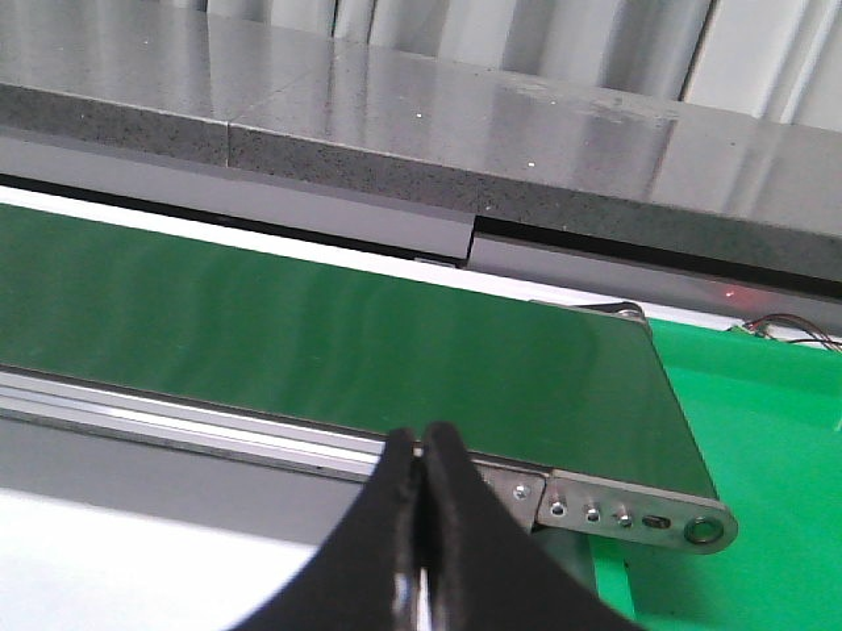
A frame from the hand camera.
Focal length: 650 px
The separation between the fingertips and the green conveyor belt at (103, 303) measures 27.4 cm.
